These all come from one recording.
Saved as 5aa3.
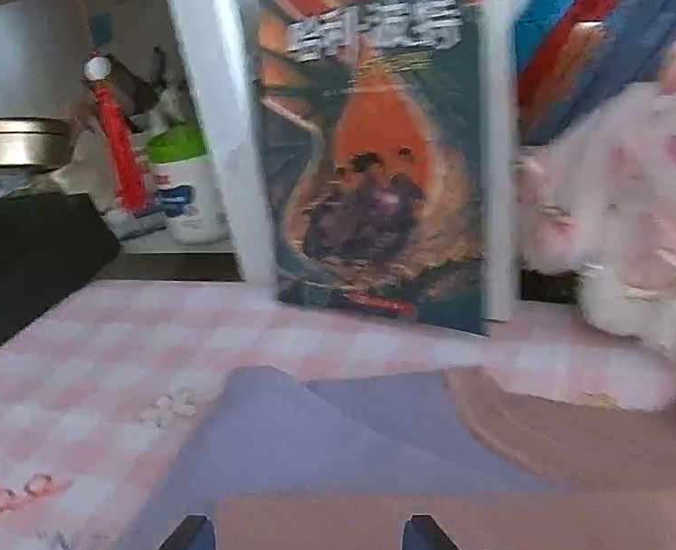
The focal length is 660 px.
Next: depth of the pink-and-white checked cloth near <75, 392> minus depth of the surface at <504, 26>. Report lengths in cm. About 6.5 cm.
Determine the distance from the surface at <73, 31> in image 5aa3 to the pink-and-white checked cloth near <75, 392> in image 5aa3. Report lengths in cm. About 62.1 cm.
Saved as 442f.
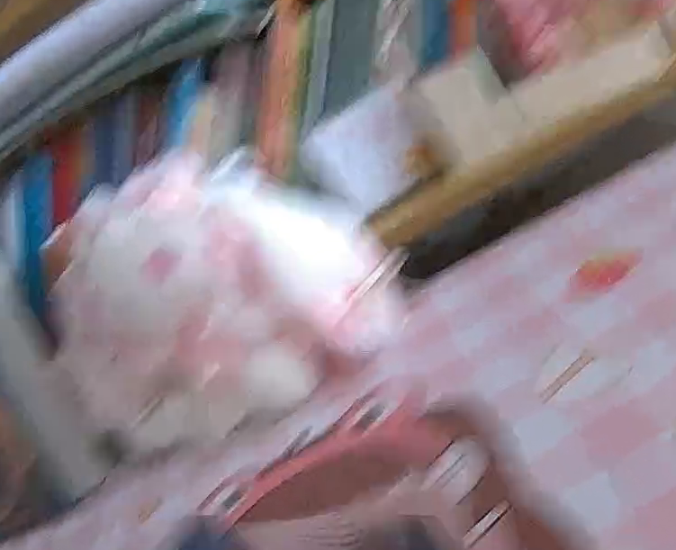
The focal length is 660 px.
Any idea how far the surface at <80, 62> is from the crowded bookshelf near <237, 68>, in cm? About 13.1 cm.
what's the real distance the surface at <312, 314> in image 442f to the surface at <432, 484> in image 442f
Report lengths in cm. About 14.3 cm.
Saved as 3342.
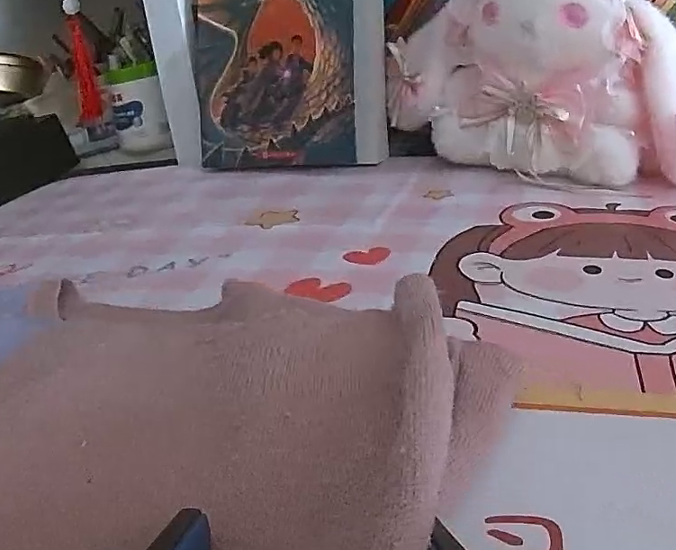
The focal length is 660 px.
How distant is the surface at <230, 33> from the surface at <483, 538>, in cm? About 49.7 cm.
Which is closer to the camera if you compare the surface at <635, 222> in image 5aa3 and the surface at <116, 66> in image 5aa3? The surface at <635, 222> in image 5aa3.
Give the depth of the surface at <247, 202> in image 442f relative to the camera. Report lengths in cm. About 39.1 cm.
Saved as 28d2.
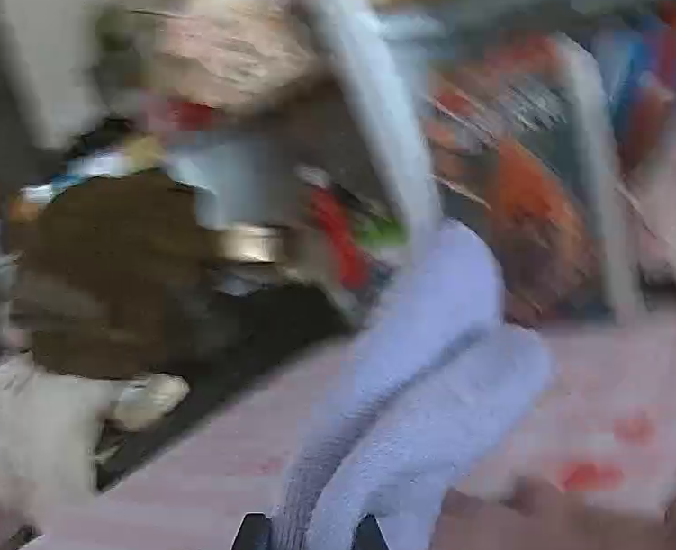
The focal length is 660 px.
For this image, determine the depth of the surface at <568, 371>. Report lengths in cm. About 46.5 cm.
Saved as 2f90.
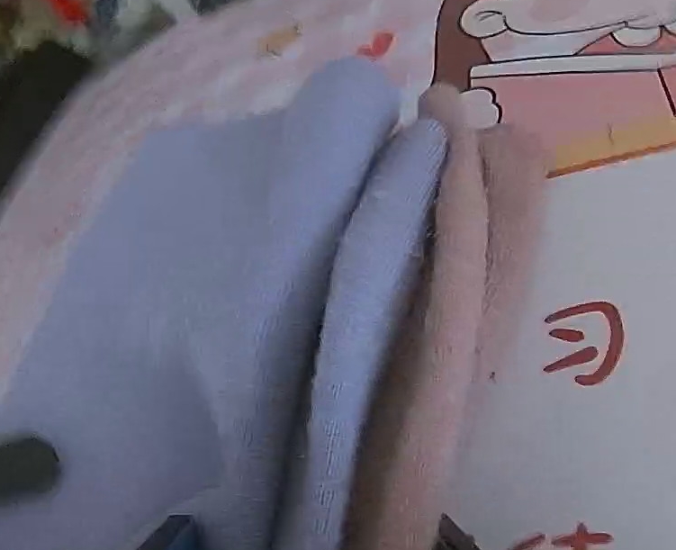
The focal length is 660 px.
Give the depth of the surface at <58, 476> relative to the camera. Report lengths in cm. About 18.9 cm.
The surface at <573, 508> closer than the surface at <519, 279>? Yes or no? Yes.
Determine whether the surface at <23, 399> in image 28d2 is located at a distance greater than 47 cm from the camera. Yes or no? Yes.
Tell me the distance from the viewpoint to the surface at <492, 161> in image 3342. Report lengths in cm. About 46.4 cm.
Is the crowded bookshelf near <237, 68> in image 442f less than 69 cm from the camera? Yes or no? Yes.
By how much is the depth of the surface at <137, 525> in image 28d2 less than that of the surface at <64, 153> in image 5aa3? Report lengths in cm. 20.1 cm.
